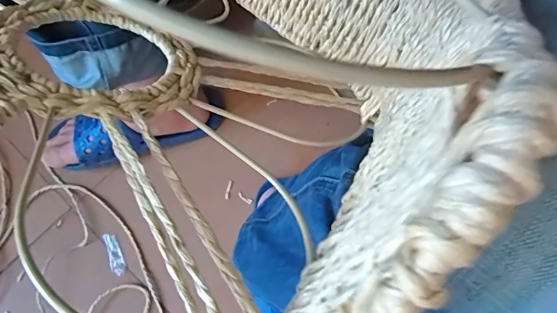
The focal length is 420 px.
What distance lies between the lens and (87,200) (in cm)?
63.5

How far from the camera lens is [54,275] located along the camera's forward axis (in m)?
0.58

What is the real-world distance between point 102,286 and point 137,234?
0.277 feet

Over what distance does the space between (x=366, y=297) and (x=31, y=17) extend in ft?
0.79

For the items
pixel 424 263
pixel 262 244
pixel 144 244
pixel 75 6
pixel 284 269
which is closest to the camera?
pixel 424 263

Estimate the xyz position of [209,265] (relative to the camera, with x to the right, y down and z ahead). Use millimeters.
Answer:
(-102, 161, 616)

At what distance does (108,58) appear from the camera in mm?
450

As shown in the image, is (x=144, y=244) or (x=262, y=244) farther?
(x=144, y=244)

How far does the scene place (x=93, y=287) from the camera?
23.11 inches

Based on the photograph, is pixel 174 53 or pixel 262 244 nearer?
pixel 174 53

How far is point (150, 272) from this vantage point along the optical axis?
1.982ft

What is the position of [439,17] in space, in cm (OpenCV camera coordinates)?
(8.8, -7.6, 22.8)

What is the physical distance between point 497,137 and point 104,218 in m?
0.65

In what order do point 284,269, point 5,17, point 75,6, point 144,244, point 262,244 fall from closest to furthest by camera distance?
point 5,17 < point 75,6 < point 284,269 < point 262,244 < point 144,244

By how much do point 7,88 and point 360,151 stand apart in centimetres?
19.5

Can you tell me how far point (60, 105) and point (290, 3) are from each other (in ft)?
0.66

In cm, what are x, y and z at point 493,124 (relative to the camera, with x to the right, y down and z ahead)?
(3.2, -0.5, 6.3)

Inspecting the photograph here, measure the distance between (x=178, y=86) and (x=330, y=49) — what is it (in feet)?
0.46

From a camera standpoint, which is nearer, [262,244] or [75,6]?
[75,6]

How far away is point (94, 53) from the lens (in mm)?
446

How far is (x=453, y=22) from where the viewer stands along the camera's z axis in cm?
21.4

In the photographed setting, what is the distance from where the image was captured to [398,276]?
0.07 m

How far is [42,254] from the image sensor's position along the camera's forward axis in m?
0.59
